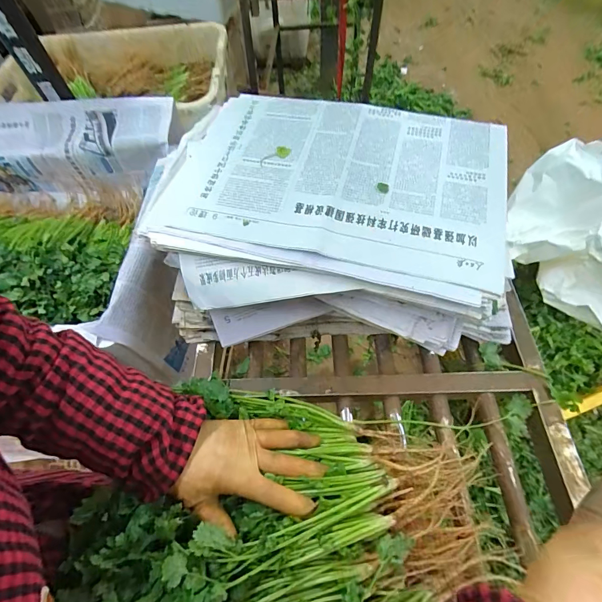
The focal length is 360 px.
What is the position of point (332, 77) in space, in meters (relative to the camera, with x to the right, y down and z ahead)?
(0.150, -1.078, 1.735)

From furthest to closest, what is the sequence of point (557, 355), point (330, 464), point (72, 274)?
point (557, 355) > point (72, 274) > point (330, 464)

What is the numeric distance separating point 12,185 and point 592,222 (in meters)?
1.38

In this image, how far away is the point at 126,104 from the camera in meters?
0.68

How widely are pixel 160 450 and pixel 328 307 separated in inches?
9.40

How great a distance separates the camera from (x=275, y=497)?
1.095ft

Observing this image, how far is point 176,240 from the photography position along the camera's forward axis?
417 millimetres

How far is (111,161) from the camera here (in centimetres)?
70.3

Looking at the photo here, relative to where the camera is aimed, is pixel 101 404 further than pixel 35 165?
No

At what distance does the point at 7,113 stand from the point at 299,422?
83.8cm

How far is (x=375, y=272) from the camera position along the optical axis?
39.2 cm

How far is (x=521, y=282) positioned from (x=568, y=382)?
31.5 cm

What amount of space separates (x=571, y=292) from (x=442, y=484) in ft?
2.82

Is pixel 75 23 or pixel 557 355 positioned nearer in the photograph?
pixel 557 355

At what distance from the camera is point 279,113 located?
0.51 meters

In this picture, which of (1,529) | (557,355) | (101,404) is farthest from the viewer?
(557,355)

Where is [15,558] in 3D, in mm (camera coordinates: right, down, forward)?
(-176, 159, 221)

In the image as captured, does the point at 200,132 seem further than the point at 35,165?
No

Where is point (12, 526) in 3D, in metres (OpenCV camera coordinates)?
(-0.186, 0.145, 0.231)

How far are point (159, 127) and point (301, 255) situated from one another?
0.48 m

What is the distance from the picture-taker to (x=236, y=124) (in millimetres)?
503

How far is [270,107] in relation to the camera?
0.52 m

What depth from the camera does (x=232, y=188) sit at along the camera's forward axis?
449mm
